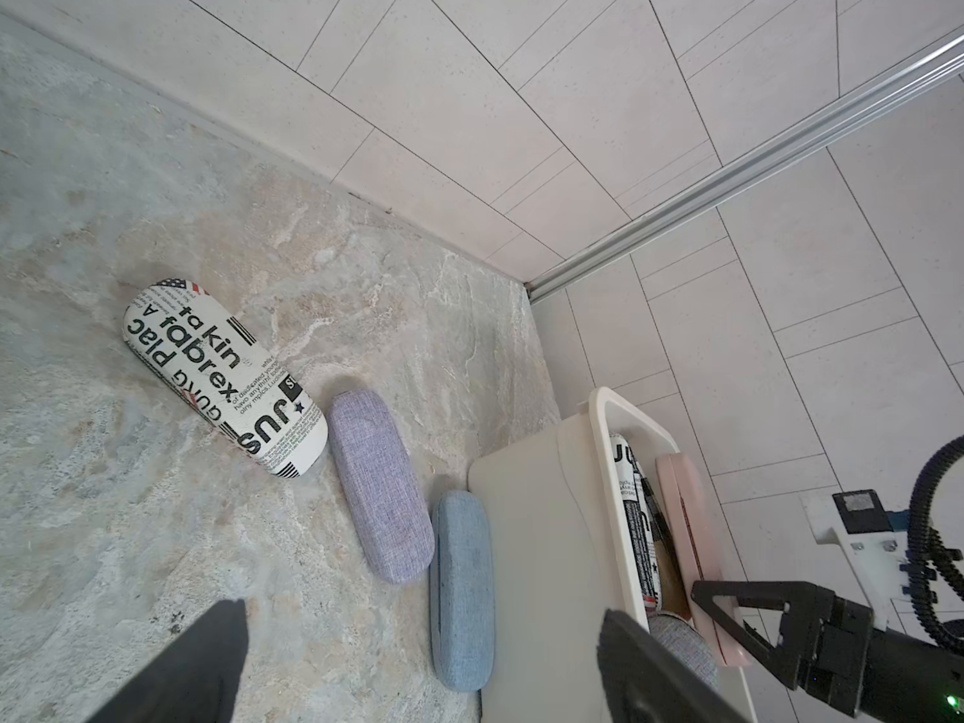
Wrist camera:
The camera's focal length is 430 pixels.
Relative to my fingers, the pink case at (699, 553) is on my right.
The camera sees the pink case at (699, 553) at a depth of 16.4 in.
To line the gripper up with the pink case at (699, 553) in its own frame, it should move 10.4 in right and 9.8 in down.
